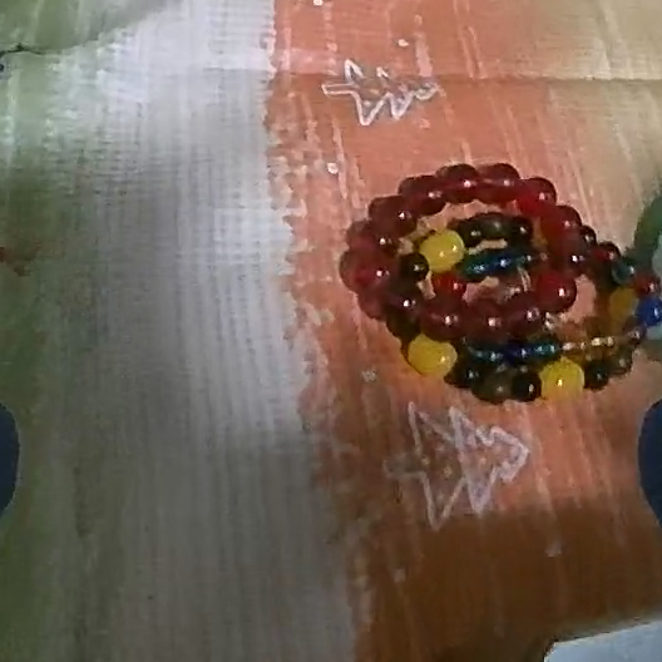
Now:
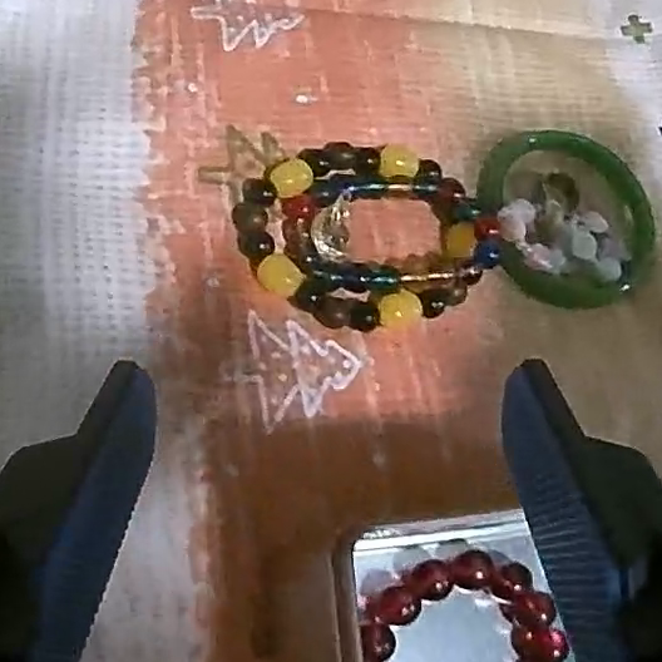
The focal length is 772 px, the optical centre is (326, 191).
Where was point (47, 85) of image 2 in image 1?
[177, 176]
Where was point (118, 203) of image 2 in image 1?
[263, 295]
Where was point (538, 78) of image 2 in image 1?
out of view
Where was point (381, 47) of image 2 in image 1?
[523, 110]
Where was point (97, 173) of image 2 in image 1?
[237, 264]
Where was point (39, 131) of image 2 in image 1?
[173, 226]
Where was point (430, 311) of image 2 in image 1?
[594, 383]
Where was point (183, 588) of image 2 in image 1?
out of view
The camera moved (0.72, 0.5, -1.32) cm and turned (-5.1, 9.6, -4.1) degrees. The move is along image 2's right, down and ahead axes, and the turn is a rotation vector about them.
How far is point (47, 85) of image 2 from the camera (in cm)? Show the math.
Match in image 1: (177, 176)
Lens distortion: too large to triangulate
Estimated depth ≈ 25.3 cm
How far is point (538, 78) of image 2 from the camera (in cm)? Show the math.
Match in image 1: out of view, so can't triangulate
Estimated depth ≈ 32.0 cm
